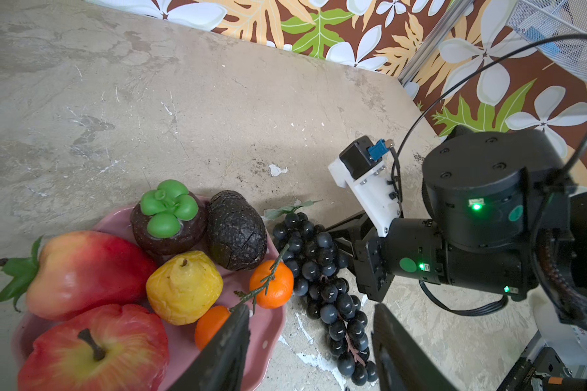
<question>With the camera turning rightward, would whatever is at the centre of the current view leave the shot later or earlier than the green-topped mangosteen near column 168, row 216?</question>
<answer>Later.</answer>
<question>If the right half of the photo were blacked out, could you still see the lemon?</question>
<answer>Yes.</answer>
